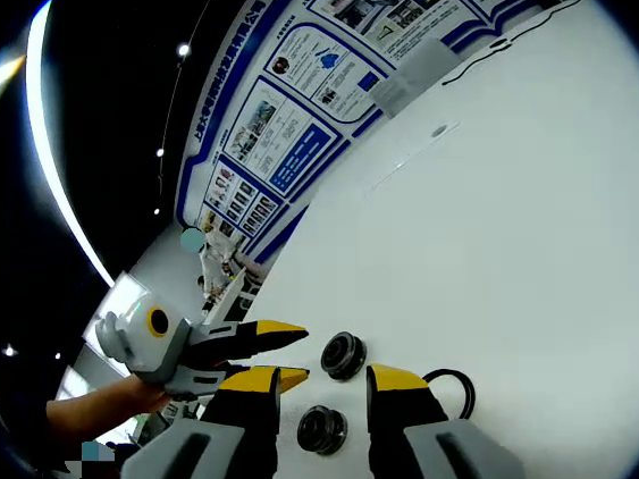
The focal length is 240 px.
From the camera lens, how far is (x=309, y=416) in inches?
6.11

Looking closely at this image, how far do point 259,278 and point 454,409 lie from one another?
235.6 centimetres

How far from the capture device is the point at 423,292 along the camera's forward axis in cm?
18.3

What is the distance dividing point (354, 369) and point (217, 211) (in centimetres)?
385.2

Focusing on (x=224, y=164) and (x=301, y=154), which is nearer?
(x=301, y=154)

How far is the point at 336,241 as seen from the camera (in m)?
0.463

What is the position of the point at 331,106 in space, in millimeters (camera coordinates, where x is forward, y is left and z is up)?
(2015, -112, 1259)

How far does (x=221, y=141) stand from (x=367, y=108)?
70.39 inches

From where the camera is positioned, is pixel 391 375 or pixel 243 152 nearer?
pixel 391 375

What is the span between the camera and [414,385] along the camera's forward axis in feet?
0.246

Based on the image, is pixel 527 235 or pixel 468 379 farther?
pixel 527 235

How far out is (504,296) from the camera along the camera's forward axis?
114mm

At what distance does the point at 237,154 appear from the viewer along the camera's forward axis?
2734mm

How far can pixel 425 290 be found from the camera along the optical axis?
0.184 meters

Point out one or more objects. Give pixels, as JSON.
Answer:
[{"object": "loose black rubber ring", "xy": [456, 388]}]

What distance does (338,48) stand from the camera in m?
1.575

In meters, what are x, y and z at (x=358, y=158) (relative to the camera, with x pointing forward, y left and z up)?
(0.910, -0.151, 0.324)

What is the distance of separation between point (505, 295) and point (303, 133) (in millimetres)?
2483
